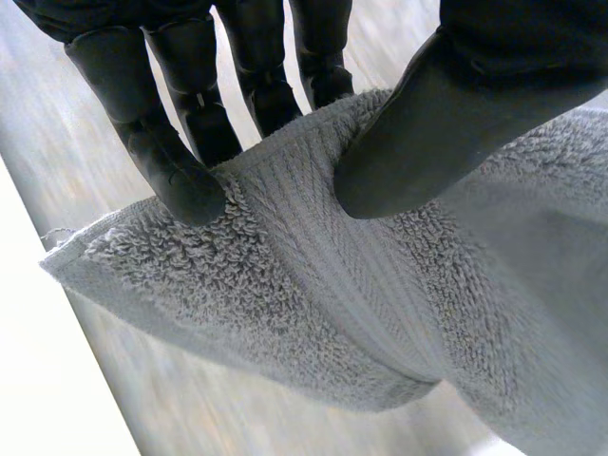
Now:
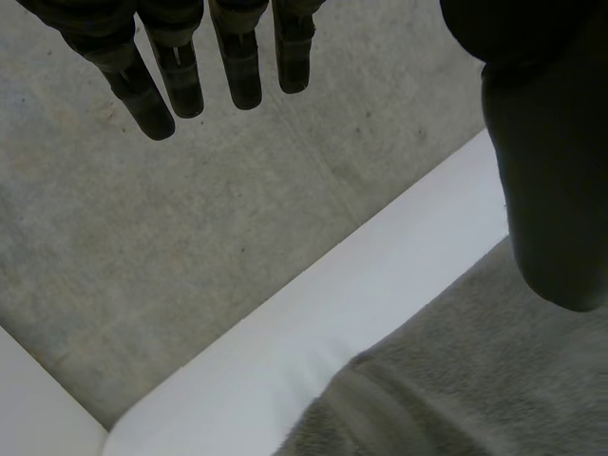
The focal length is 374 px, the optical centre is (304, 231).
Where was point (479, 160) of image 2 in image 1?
out of view
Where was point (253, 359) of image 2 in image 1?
out of view
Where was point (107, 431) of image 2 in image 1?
out of view
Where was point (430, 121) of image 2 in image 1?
out of view
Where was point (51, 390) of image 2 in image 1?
out of view
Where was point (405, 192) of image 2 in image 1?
out of view
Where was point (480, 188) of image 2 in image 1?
out of view
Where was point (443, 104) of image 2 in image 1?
out of view
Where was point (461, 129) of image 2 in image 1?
out of view
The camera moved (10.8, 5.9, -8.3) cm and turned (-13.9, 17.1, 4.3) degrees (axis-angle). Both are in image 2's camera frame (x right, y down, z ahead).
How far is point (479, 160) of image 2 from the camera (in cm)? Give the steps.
Match in image 1: out of view, so can't triangulate
Estimated depth ~ 65.3 cm
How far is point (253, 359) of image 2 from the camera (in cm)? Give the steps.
Match in image 1: out of view, so can't triangulate
Estimated depth ~ 50.4 cm
